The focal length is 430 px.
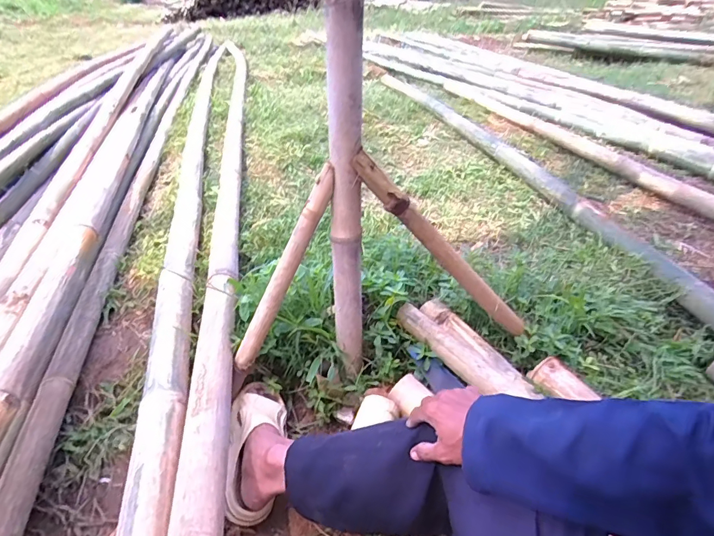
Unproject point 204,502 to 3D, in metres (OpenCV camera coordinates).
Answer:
(-0.214, 0.328, 0.602)

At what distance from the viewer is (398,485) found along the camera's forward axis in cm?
63.0

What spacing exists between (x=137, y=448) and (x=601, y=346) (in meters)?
0.983

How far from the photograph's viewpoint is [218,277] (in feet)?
3.332

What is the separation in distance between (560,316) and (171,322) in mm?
865

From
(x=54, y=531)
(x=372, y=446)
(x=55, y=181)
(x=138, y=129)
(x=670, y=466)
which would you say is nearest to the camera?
(x=670, y=466)

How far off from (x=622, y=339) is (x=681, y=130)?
112.9 cm

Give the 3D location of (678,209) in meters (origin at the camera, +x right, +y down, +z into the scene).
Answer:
(1.046, -0.192, 1.400)

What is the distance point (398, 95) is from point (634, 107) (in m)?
1.225

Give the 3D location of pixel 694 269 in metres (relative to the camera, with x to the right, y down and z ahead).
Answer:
(0.945, 0.005, 1.207)

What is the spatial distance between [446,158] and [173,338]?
1356mm

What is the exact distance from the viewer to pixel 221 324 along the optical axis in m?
0.890

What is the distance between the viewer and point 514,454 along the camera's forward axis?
46.6 centimetres

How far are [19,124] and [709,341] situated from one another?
2.406m

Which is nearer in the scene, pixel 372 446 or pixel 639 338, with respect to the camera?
pixel 372 446

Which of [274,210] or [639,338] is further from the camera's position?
[274,210]

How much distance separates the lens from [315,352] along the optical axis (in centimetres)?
97.1

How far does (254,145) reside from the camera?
1955 mm

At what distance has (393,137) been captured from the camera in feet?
6.739

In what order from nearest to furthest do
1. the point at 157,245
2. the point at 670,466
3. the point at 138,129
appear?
the point at 670,466 → the point at 157,245 → the point at 138,129

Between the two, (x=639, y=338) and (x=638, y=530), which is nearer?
(x=638, y=530)

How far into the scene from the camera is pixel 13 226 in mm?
1293

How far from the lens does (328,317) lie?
1007 millimetres
